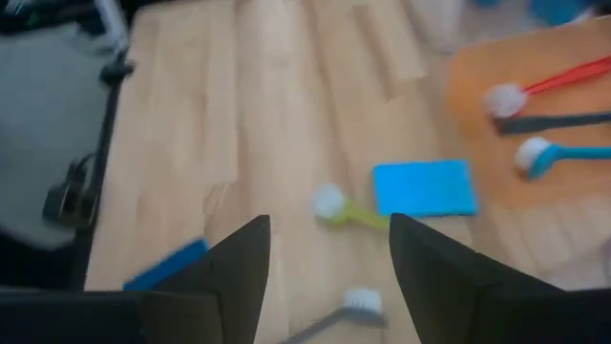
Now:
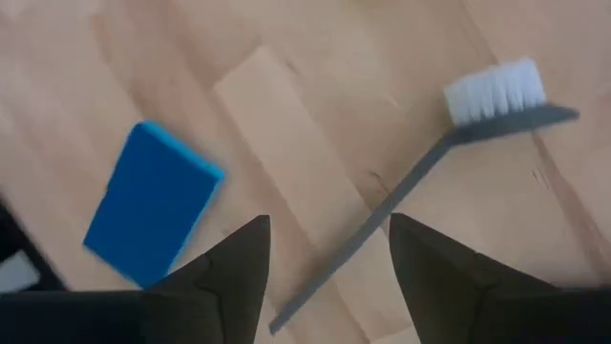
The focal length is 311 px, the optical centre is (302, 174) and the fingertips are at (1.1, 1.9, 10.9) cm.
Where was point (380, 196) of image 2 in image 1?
[298, 332]
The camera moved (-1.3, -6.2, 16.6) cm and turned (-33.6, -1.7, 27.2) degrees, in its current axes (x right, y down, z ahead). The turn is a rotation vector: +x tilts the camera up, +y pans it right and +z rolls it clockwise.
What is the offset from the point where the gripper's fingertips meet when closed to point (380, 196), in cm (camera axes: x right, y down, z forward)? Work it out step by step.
Same point in image 1: (298, 332)
Lens distortion: small
With the camera's turn undone = (298, 332) rotated by (33.6, 1.7, -27.2) degrees = (332, 128)
Disparity in y = 128 - 196 = -68 px
Pixels from centre = 128 - 174 = -46 px
Depth = (focal length * move down - pixels from centre * move ahead) / disparity = (311 * (-6.2) - (-46) * 16.6) / (-68) = (-1928.2 - (-763.6)) / (-68) = -1164.6 / (-68) = 17.1 cm
Right of the camera = (x - centre x) * depth / focal length = (380 - 302) * 17.1 / 311 = 4.3 cm
Down from the camera = (y - centre y) * depth / focal length = (196 - 174) * 17.1 / 311 = 1.2 cm
Offset = (right, down, depth) - fingertips = (4.3, 1.2, 17.1) - (1.1, 1.9, 10.9) = (3.2, -0.7, 6.2) cm
Between the fingers? no
